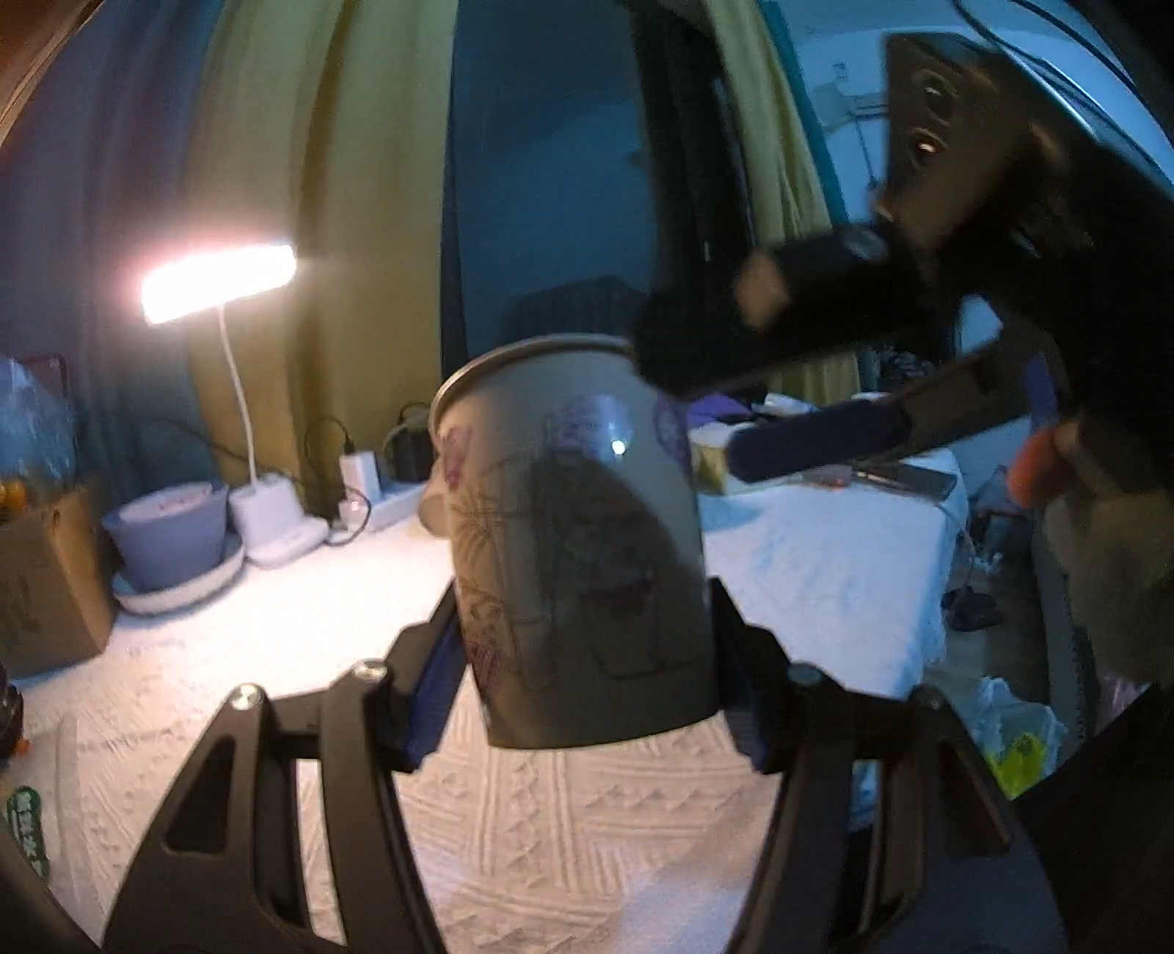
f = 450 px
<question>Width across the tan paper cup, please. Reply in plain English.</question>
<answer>Approximately 53 millimetres.</answer>
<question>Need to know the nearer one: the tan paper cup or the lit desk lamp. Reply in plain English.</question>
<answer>That would be the tan paper cup.</answer>
